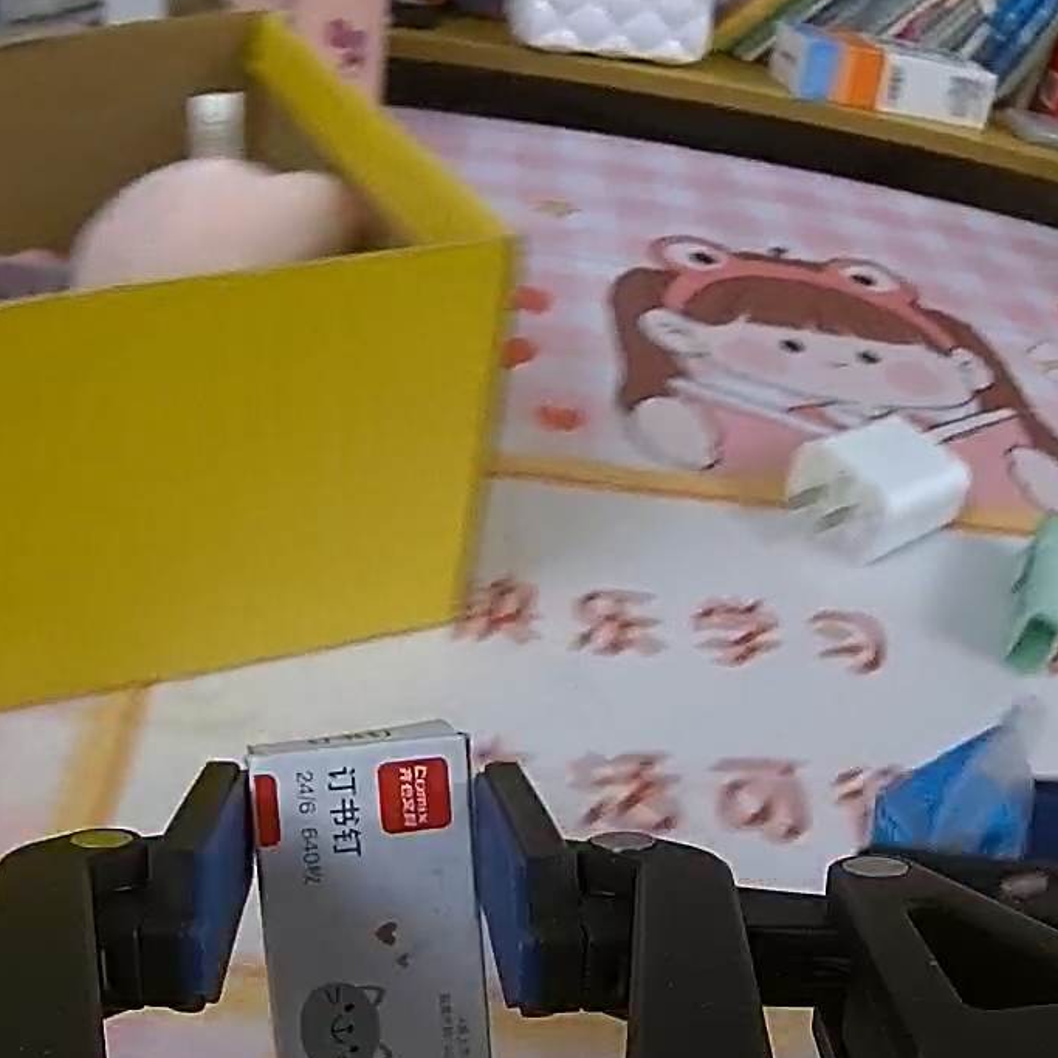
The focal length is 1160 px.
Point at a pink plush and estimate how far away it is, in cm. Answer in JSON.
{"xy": [214, 225], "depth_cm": 29.8}
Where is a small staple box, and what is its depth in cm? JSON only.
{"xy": [369, 914], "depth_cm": 13.7}
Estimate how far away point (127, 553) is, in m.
0.265
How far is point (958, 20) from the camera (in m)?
0.664
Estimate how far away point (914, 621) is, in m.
0.338
